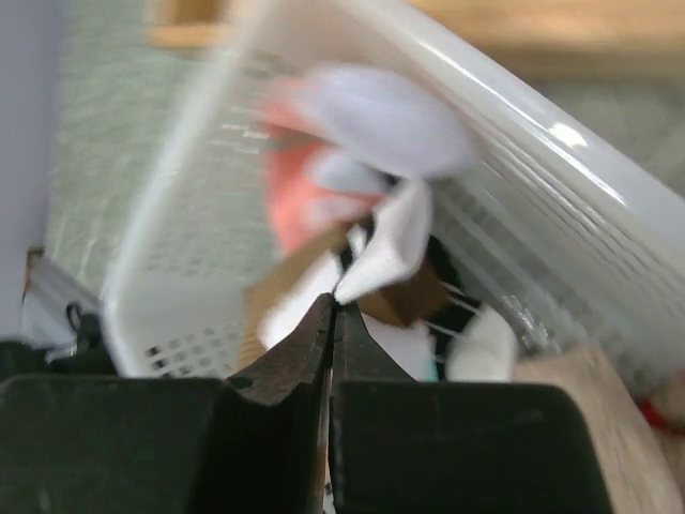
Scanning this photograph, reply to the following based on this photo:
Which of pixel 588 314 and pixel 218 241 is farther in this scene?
pixel 218 241

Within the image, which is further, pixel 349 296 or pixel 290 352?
pixel 349 296

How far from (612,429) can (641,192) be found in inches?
4.36

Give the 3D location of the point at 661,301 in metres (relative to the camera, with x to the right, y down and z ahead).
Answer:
(0.114, 0.017, 0.153)

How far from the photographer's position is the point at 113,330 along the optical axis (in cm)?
27.8

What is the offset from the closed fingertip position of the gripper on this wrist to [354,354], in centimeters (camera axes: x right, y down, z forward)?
(0.6, 0.3, -5.8)

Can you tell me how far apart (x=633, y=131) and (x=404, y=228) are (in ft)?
0.47

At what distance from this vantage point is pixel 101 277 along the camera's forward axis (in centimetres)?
50.5

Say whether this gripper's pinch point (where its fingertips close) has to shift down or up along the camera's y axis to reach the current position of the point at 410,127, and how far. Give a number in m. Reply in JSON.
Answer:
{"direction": "up", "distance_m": 0.066}

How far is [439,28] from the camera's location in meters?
0.15

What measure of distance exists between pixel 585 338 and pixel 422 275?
87 mm

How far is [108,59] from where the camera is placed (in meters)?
0.48

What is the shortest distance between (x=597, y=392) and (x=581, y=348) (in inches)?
0.79

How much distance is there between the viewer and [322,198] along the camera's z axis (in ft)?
0.75

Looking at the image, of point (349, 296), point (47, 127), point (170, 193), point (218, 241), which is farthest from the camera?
point (47, 127)

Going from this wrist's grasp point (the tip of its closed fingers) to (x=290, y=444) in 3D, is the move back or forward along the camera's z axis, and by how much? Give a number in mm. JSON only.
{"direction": "back", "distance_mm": 97}

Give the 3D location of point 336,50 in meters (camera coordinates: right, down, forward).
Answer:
(-0.007, -0.105, 0.216)

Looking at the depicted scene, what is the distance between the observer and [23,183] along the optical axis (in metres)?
0.58

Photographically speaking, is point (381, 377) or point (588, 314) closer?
point (381, 377)

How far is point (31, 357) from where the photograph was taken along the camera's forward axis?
15.21 inches

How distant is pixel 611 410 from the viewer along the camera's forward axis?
0.17 m

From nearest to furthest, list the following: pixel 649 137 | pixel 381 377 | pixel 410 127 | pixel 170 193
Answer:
pixel 381 377 → pixel 410 127 → pixel 649 137 → pixel 170 193

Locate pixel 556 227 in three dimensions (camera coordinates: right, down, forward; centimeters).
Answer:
(9.7, -1.3, 19.7)

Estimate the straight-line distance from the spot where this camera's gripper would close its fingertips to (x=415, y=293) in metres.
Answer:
0.07

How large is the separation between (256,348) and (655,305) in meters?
0.22

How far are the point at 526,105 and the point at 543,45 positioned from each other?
0.07 m

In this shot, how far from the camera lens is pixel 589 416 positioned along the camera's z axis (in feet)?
0.59
